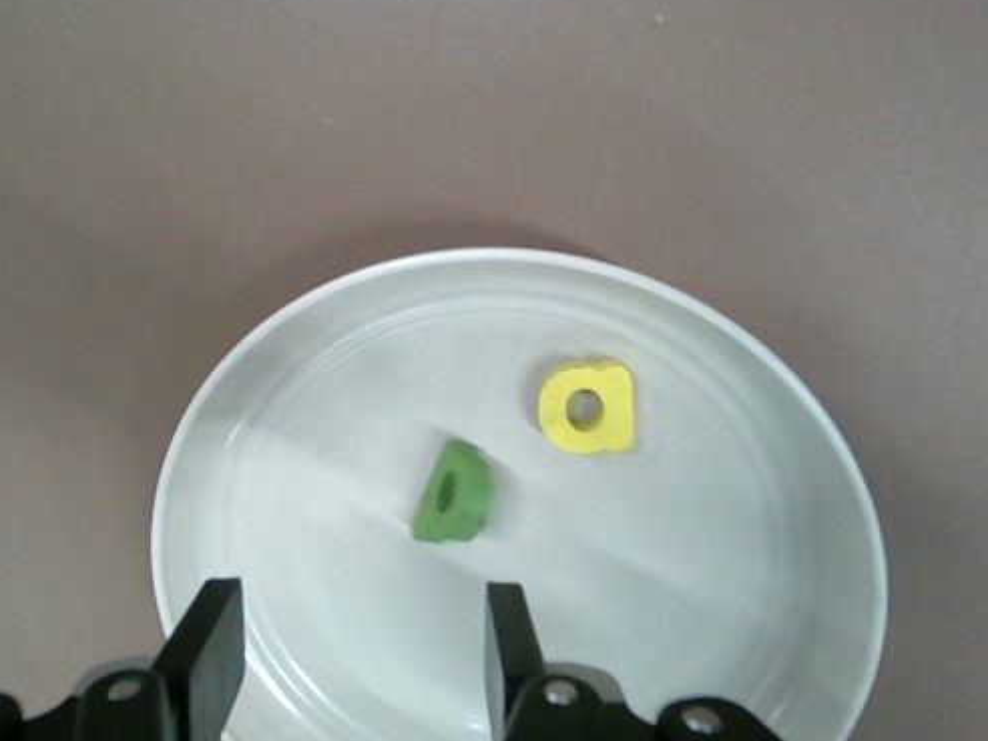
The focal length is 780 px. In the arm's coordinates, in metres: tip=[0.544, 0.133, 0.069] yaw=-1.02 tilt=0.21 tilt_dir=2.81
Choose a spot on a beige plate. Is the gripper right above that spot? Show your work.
Beige plate: pixel (774, 521)
Spot straight below the gripper: (416, 489)
Gap right in the picture ≈ 0.099 m
Gap up in the picture ≈ -0.002 m
Picture right, in the arm's axes = (cos(yaw), sin(yaw)) = (cos(-1.02), sin(-1.02)) = (0.523, -0.852)
Picture up, in the arm's axes = (-sin(yaw), cos(yaw)) = (0.852, 0.523)
Move = gap right × picture right + gap up × picture up = 0.099 × (0.523, -0.852) + (-0.002) × (0.852, 0.523) = (0.050, -0.085) m
New position = tip + move = (0.544, 0.133) + (0.050, -0.085) = (0.594, 0.048) m
Length of the move = √(0.050² + (-0.085)²) = 0.099 m
Lined up (within 0.02 m)? 0.099 ≥ 0.02, so no
